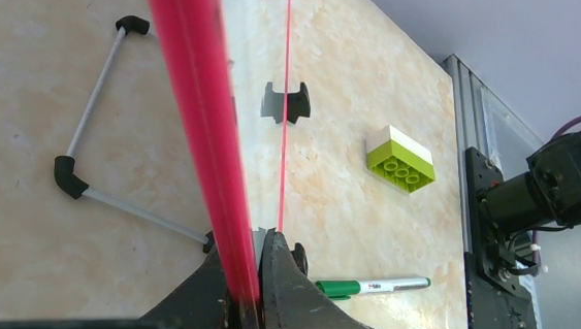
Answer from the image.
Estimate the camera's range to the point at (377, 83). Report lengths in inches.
21.7 inches

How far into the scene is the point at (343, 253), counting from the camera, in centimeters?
37.0 centimeters

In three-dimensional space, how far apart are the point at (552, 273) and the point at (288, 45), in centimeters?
47.1 centimeters

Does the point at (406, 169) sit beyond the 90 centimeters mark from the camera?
no

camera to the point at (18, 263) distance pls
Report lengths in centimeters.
20.8 centimeters

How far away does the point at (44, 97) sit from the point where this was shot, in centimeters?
25.8 centimeters

